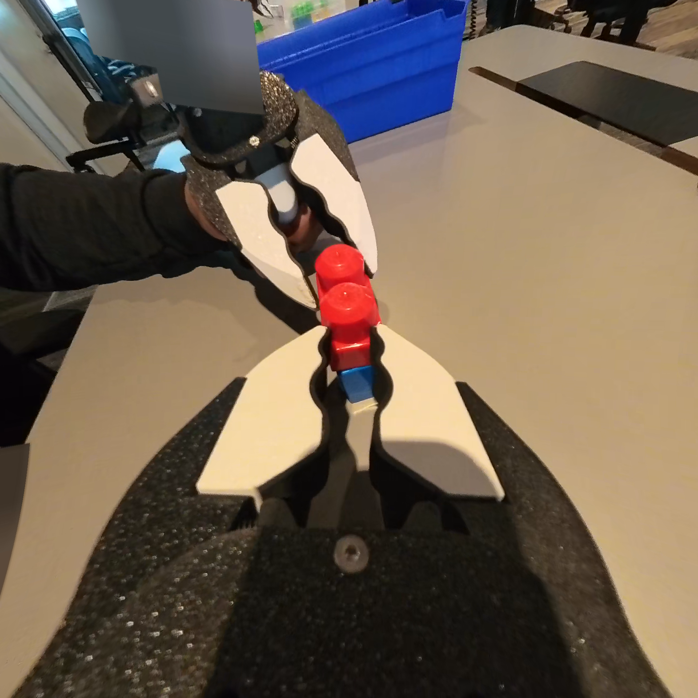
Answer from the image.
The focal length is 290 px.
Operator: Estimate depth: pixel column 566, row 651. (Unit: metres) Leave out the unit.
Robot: 0.039
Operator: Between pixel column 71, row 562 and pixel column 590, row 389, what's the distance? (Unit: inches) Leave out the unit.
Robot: 12.4
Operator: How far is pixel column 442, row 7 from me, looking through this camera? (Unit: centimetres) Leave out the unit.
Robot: 37.5
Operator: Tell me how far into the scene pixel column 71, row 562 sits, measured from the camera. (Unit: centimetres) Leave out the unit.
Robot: 17.0
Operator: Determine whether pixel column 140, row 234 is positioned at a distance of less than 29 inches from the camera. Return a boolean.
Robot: True
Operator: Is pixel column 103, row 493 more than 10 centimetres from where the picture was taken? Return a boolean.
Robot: True
